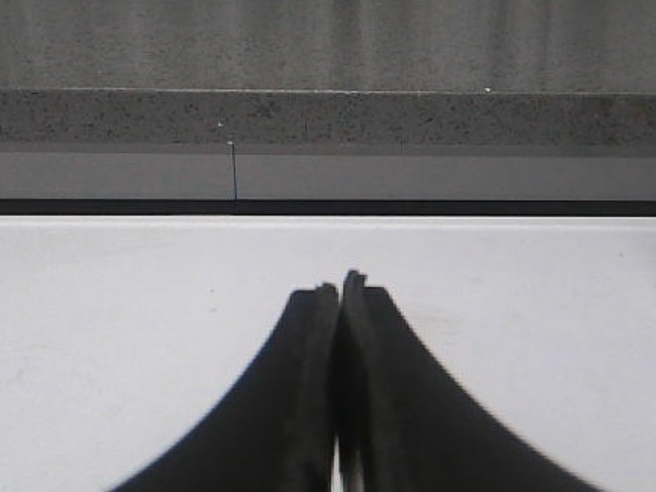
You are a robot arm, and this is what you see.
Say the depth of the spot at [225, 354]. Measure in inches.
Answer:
16.1 in
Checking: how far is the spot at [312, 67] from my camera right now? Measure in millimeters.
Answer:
538 mm
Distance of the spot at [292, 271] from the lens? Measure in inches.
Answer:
18.9 in
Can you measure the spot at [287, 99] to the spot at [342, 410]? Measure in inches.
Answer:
15.9 in
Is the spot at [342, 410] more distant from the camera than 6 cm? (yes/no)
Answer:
yes
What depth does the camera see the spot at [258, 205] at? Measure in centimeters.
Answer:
55.0 cm
